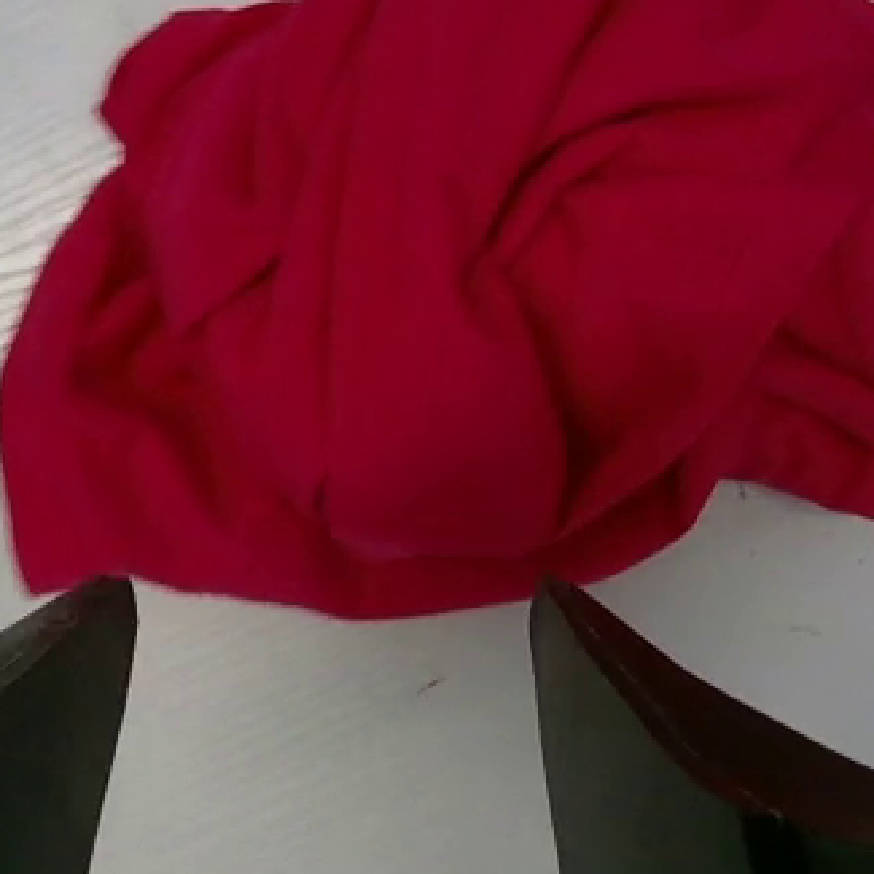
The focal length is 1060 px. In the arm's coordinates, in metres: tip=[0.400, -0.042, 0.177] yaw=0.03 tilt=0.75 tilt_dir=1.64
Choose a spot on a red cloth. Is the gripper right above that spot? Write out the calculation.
Red cloth: at (531, 232)
Spot straight below the gripper: (364, 504)
Offset right in the picture: about 0.038 m
Offset up in the picture: about 0.063 m
Picture right, in the arm's axes = (cos(yaw), sin(yaw)) = (cos(0.03), sin(0.03)) = (1.000, 0.030)
Picture up, in the arm's axes = (-sin(yaw), cos(yaw)) = (-0.030, 1.000)
Move = offset right * picture right + offset up * picture up = 0.038 * (1.000, 0.030) + 0.063 * (-0.030, 1.000) = (0.036, 0.064) m
Goal = tip + move = (0.400, -0.042) + (0.036, 0.064) = (0.436, 0.022) m
Distance to move = sqrt(0.036^2 + 0.064^2) = 0.073 m
Lined up (within 0.02 m)? 0.073 >= 0.02, so no
